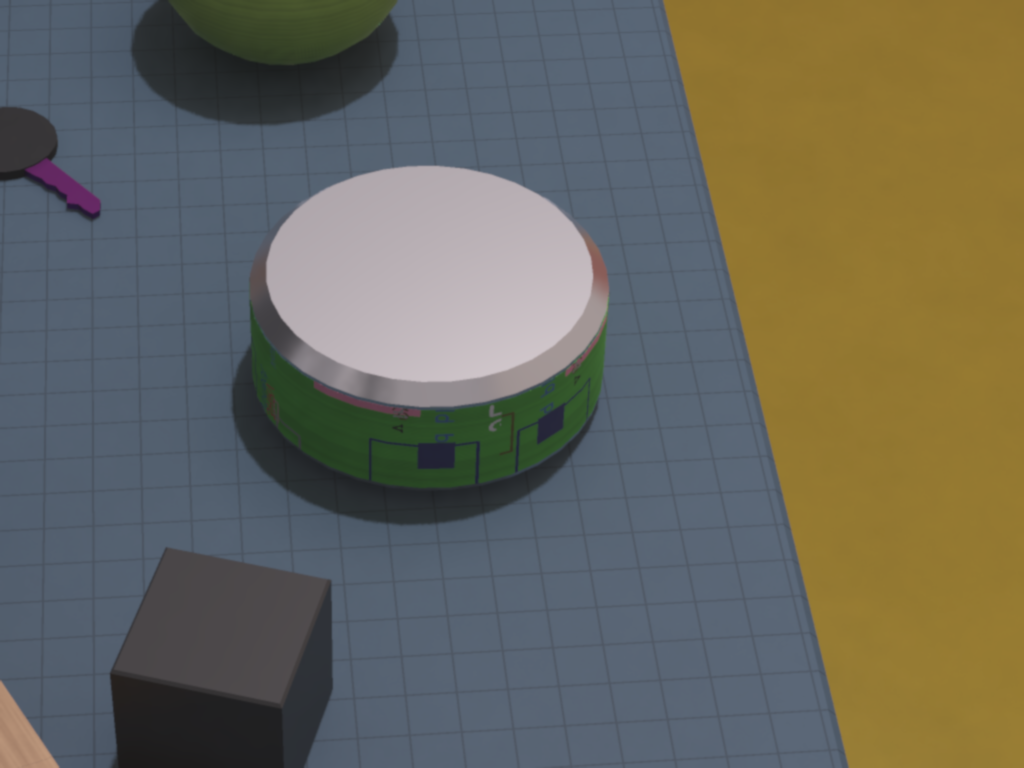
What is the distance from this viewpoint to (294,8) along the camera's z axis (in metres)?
0.761

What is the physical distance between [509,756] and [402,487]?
3.14 inches

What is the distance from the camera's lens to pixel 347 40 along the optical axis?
0.779 m

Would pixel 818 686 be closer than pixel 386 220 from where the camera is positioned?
Yes

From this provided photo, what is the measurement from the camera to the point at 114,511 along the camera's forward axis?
26.55 inches

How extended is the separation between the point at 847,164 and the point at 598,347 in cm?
136.8

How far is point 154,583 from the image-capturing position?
0.609 meters

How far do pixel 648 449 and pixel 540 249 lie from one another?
2.13 inches

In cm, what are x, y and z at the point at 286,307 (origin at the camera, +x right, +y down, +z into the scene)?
(-5.2, -1.8, 67.5)

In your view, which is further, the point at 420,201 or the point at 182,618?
the point at 420,201

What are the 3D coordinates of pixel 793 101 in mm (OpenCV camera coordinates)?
(201, -201, 2077)

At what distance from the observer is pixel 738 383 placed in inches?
28.06

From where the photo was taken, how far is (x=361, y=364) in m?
0.662

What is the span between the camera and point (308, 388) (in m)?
0.668

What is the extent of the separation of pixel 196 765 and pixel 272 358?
11.0 centimetres

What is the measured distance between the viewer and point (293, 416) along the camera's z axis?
679mm

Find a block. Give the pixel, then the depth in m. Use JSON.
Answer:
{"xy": [223, 666], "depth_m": 0.593}

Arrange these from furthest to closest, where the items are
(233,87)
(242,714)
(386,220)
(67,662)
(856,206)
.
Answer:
(856,206), (233,87), (386,220), (67,662), (242,714)
